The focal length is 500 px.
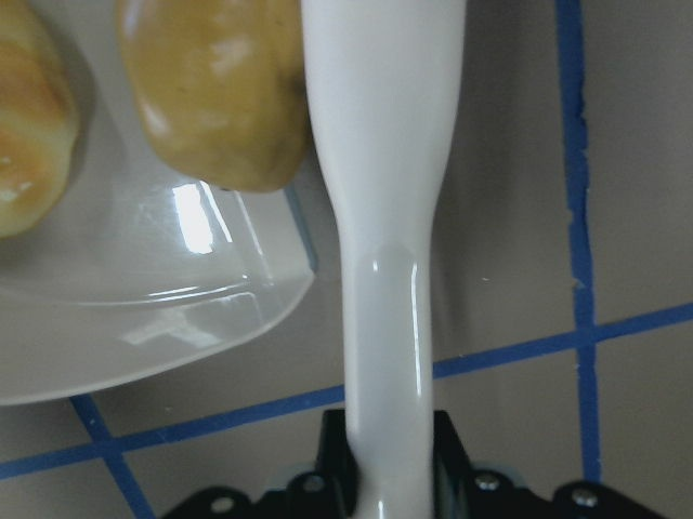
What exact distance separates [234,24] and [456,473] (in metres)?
0.13

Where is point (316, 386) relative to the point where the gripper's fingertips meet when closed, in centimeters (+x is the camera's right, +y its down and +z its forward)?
(-2.8, 0.2, 7.9)

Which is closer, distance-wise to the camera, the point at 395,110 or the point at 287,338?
the point at 395,110

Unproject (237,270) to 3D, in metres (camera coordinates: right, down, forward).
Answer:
(-0.049, 0.006, 0.212)

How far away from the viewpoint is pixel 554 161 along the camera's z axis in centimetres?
20.4

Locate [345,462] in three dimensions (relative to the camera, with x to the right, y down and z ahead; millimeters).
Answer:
(-2, 54, 130)

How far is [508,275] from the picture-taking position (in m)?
0.22

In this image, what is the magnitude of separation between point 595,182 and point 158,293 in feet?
0.62

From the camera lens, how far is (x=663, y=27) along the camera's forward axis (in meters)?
0.19

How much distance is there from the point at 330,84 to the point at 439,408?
18.2 cm

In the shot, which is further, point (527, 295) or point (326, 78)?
point (527, 295)

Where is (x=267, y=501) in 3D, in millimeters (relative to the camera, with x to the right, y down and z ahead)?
(-19, 55, 112)

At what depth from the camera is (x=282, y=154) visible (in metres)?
0.15

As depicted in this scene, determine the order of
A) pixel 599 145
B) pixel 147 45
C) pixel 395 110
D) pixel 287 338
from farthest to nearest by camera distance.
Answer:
pixel 287 338, pixel 599 145, pixel 147 45, pixel 395 110

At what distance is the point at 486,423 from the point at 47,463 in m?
0.22

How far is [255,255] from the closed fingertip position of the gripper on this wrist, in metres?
0.09

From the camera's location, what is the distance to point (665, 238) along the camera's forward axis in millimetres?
221

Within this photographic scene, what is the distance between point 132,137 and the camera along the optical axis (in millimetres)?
188

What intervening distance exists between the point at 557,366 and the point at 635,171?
0.10 metres

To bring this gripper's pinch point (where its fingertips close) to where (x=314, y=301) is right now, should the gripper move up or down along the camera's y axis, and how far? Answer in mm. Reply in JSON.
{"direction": "up", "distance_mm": 40}

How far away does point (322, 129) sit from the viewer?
0.394 feet

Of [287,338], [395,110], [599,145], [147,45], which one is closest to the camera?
[395,110]

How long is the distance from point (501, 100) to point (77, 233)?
0.18 m

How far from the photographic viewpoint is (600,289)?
229mm

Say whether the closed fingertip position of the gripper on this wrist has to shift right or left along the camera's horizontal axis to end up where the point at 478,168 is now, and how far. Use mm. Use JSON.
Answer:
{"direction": "right", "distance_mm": 40}

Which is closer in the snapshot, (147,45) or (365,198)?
(365,198)

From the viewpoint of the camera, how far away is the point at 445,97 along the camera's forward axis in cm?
11.4
